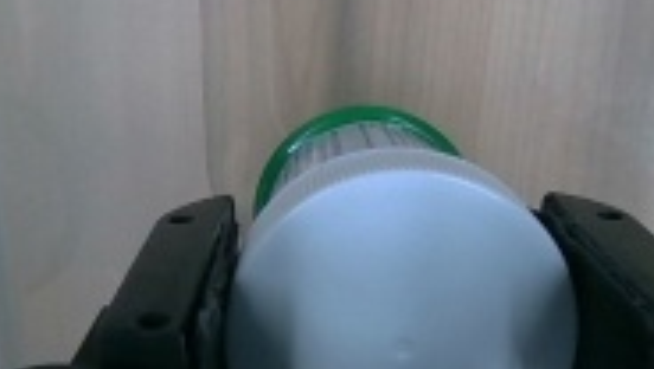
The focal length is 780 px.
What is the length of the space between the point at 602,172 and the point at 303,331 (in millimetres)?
99

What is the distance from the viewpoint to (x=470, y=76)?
15.6cm

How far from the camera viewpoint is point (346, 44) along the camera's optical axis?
156 mm

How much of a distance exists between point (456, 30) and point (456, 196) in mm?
79

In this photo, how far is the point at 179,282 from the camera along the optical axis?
0.081m

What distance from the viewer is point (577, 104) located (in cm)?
15.7

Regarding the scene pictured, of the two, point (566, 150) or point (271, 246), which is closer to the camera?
point (271, 246)

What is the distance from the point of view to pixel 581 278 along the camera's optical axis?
86 mm

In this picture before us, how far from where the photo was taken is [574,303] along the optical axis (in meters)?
0.086

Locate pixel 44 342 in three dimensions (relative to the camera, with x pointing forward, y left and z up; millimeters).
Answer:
(183, 67, -38)

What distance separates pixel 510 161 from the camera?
0.162 metres

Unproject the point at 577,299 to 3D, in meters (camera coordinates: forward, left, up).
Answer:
(0.087, -0.028, -0.013)

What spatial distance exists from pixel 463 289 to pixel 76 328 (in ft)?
0.408

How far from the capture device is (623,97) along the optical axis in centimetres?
15.6

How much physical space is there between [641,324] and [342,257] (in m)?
0.030

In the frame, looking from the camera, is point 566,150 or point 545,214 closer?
point 545,214

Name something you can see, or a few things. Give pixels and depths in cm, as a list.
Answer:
- white bottle (392, 321): 8.4 cm
